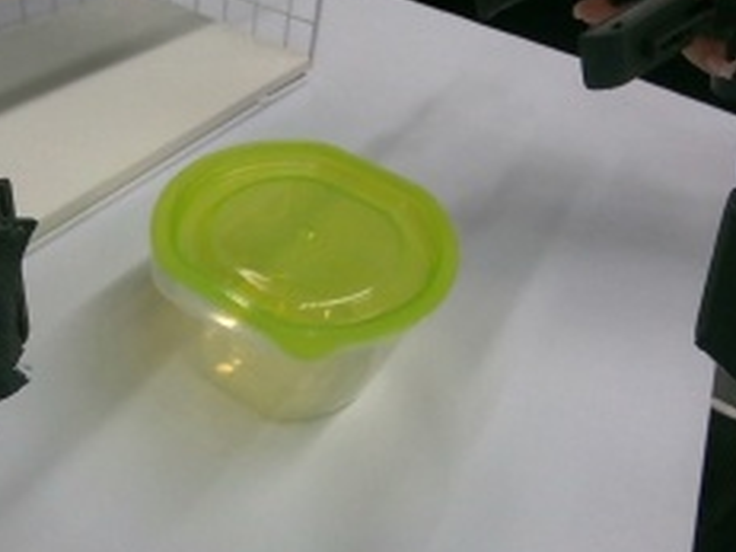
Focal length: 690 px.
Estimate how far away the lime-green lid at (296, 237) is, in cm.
24.5
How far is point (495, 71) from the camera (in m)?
0.519
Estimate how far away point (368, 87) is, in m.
0.468
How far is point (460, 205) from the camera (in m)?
0.373
